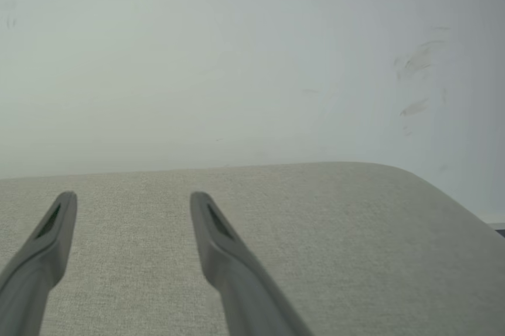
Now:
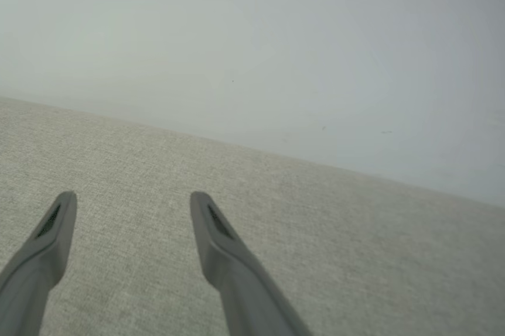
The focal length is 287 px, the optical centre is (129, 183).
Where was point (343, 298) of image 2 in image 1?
[166, 223]
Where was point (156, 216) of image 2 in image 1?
[85, 217]
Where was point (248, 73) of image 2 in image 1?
[130, 128]
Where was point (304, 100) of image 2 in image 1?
[168, 135]
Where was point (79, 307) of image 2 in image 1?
hidden
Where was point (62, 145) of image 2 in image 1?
[28, 199]
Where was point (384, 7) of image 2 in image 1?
[186, 78]
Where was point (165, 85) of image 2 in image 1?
[84, 146]
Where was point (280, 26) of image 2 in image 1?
[138, 99]
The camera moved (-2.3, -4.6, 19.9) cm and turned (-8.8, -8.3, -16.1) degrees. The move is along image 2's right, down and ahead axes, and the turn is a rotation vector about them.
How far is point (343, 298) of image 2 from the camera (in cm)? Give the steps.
In image 1: (166, 223)
Lens distortion: too large to triangulate
Depth by eye ≈ 14.3 cm
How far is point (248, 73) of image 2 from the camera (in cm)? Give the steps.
In image 1: (130, 128)
Lens distortion: small
Corrected for the turn = (130, 128) rotated by (8.8, 8.3, 16.1) degrees = (195, 88)
Parallax in x = 195 - 248 = -53 px
Pixels from centre = 195 - 129 = 66 px
Depth = (focal length · move right - pixels from centre · move ahead) / parallax = (287 · (-2.3) - 66 · 19.9) / (-53) = (-660.1 - 1313.4) / (-53) = -1973.5 / (-53) = 37.2 cm
